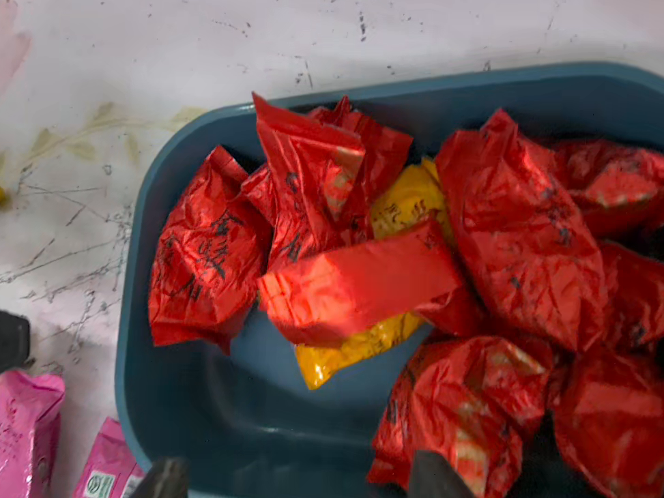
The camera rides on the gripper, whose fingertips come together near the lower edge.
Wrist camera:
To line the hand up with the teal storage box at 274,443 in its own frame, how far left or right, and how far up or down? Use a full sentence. The alignment correction needed for the teal storage box at 274,443 in the tool frame is 0.4 in left and 4.5 in down.
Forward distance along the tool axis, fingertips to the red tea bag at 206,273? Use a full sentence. The approach depth from the fingertips to the red tea bag at 206,273 is about 5.3 in.
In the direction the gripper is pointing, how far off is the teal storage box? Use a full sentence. Moving straight along its axis, the tool tip reaches the level of the teal storage box after 4.0 in.
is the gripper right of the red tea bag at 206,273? Yes.
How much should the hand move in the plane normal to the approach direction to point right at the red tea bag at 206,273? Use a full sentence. To center the red tea bag at 206,273 on the tool axis, the gripper moves 1.8 in left and 1.6 in down.
